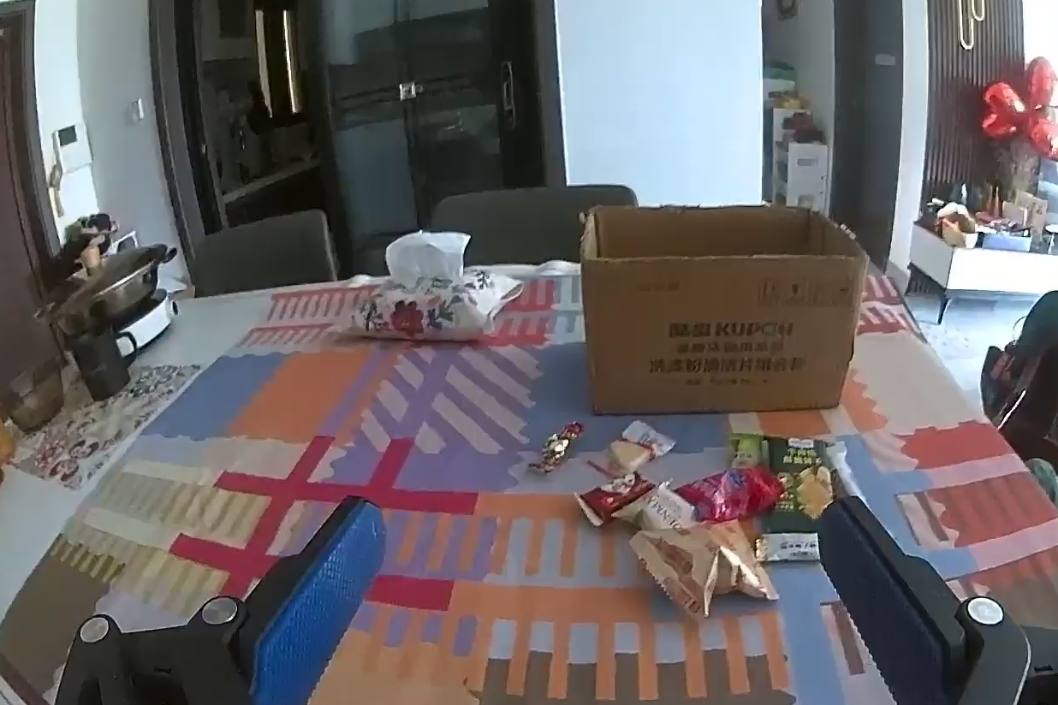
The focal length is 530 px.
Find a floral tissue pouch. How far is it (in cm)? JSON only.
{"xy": [429, 296], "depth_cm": 59.2}
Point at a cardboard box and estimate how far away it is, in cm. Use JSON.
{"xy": [734, 307], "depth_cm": 39.9}
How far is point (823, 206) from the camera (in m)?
3.45
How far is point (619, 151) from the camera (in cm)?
145.3
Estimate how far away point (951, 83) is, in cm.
187.3
